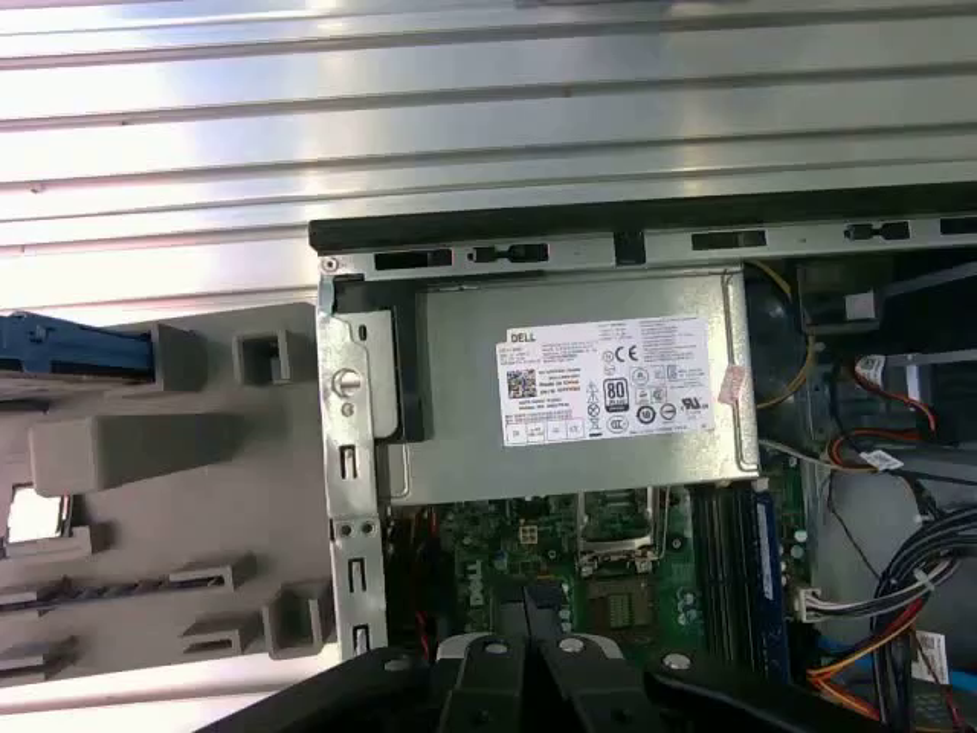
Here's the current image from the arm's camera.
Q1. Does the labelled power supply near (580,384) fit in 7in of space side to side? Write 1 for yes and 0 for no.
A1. 1

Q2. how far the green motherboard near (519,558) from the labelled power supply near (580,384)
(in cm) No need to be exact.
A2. 17cm

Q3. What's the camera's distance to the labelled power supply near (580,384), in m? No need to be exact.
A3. 0.22m

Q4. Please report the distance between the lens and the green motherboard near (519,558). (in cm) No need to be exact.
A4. 36cm

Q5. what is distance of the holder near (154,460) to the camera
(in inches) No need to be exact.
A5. 11in

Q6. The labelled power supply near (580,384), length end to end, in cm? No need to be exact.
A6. 12cm

